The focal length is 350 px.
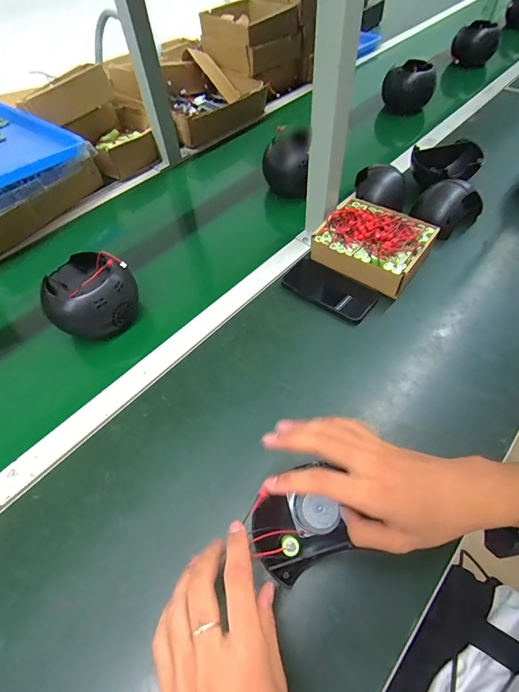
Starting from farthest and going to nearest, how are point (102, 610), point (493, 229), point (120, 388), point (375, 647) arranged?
point (493, 229)
point (120, 388)
point (102, 610)
point (375, 647)

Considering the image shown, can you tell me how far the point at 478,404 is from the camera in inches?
17.73

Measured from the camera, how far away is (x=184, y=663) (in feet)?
0.741

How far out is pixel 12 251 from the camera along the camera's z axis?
711mm

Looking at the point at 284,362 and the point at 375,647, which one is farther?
the point at 284,362

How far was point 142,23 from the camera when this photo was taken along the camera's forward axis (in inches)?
25.54

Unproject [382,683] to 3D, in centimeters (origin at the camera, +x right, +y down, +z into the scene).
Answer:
(10.7, 29.3, 30.4)

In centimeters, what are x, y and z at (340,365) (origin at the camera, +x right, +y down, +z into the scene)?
(11.2, 2.7, 48.6)

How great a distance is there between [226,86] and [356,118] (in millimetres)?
398

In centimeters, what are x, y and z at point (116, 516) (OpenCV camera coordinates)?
(-16.1, 19.3, 39.5)

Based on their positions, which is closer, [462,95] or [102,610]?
[102,610]

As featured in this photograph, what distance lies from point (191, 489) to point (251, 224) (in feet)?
2.118

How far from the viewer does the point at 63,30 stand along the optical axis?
5.057 feet

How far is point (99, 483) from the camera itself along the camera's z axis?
41.5 cm

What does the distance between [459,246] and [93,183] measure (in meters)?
0.765

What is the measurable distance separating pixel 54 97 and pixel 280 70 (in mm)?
665

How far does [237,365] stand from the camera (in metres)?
0.504

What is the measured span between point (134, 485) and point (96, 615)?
12.2 centimetres

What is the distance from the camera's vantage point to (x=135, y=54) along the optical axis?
27.31 inches

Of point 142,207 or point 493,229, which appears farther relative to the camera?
point 142,207

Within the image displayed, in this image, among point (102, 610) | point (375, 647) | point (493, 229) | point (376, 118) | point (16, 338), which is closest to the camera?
point (375, 647)

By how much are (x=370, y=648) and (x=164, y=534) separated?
226 millimetres

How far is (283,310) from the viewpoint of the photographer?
1.820 ft
